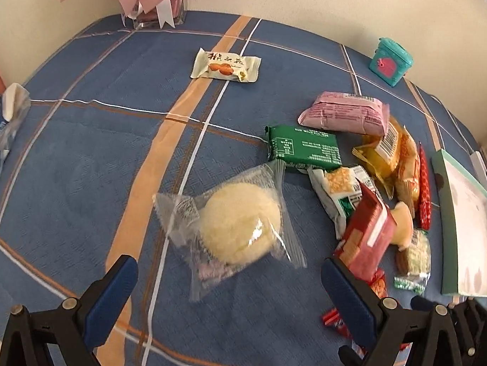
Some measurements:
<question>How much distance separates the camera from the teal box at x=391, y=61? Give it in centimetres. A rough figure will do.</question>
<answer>28 centimetres</answer>
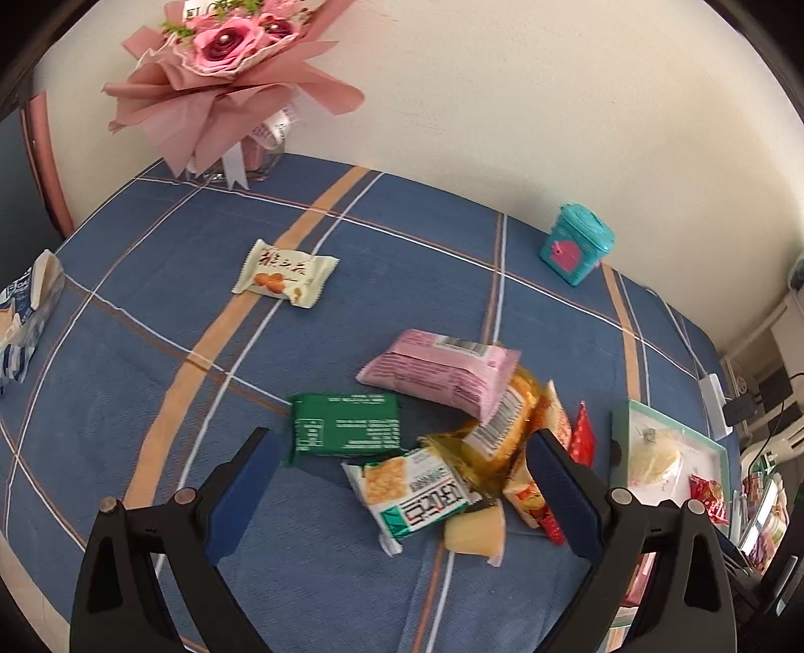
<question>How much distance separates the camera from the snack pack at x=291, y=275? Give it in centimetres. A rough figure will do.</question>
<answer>26 centimetres</answer>
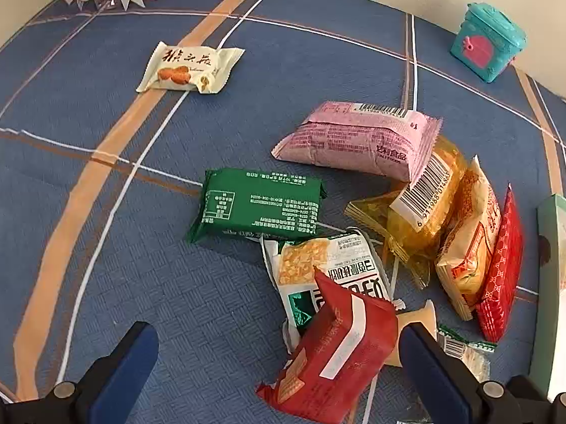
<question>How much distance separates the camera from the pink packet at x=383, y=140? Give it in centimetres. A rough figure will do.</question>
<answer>17 centimetres</answer>
